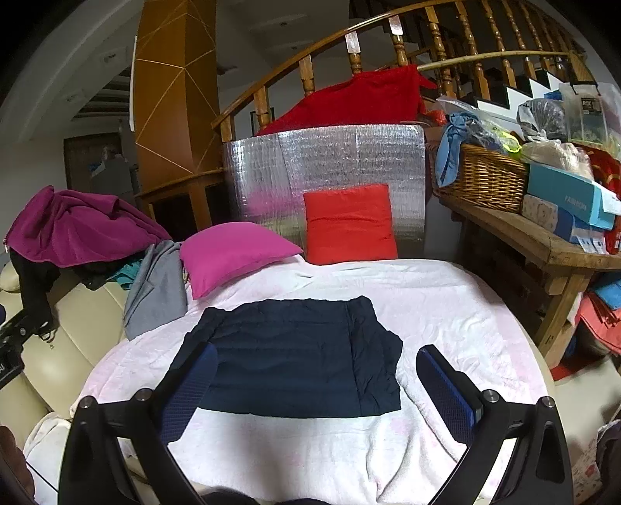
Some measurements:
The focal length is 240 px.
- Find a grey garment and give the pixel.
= (159, 287)
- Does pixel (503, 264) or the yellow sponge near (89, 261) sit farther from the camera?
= Not found
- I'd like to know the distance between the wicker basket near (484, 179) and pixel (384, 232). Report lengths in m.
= 0.473
